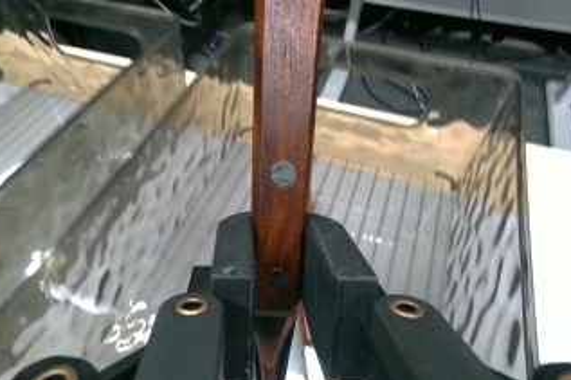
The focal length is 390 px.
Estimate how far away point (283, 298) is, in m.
0.09
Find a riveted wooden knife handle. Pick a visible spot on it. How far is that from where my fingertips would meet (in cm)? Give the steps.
Where the fingertips would meet: pixel (268, 239), depth: about 11.2 cm
Riveted wooden knife handle: pixel (289, 18), depth: about 7.6 cm
Ahead = object depth - fingertip depth = 7.6 - 11.2 = -3.6 cm
Right of the fingertips: about 0.1 cm
Down from the fingertips: about -4.5 cm
Straight-line distance = sqrt(ahead^2 + right^2 + down^2) = sqrt((-3.6)^2 + 0.1^2 + (-4.5)^2) = 5.8 cm
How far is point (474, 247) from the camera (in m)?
0.18
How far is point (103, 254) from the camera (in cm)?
16.5
